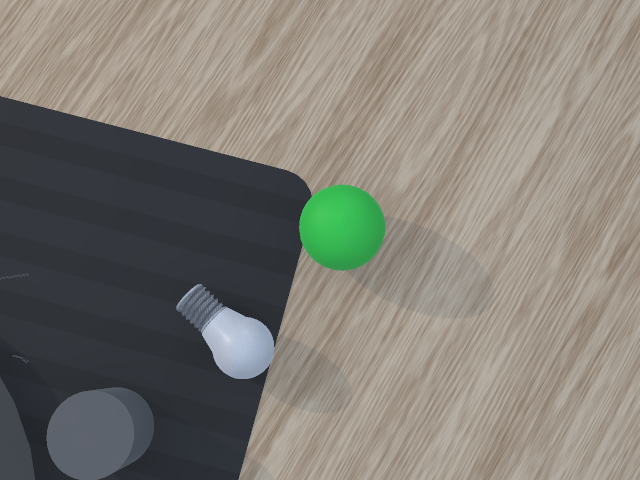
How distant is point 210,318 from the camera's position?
323 mm

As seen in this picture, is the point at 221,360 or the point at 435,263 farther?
the point at 435,263

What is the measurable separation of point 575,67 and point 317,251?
0.551 feet

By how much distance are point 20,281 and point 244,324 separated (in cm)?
11.6

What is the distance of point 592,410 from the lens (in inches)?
13.32

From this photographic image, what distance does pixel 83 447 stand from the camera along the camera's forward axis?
299 mm

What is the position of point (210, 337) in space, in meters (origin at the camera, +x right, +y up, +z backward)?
(-0.049, -0.044, -0.322)

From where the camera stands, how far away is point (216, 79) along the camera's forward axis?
0.36m

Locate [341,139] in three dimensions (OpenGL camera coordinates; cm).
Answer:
(1.1, 5.0, -36.0)

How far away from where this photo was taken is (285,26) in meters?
0.37

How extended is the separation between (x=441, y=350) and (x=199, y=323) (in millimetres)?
115

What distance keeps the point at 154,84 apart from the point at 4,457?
19.0 centimetres

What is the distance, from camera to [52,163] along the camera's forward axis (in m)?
0.36

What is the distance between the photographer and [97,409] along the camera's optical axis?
0.30 metres

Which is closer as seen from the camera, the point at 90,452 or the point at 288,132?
the point at 90,452

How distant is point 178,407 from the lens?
13.30 inches
